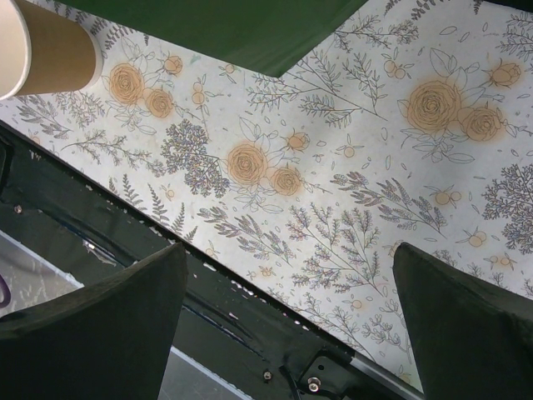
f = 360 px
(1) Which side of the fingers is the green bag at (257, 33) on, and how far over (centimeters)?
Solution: left by 1.8 centimeters
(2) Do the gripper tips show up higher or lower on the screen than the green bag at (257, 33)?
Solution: lower
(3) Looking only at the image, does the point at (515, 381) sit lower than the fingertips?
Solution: yes
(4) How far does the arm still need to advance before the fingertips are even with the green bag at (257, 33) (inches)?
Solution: 4.7 inches
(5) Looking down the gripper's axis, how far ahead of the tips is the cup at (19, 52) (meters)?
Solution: 0.183 meters
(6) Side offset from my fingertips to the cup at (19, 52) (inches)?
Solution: left by 8.2 inches
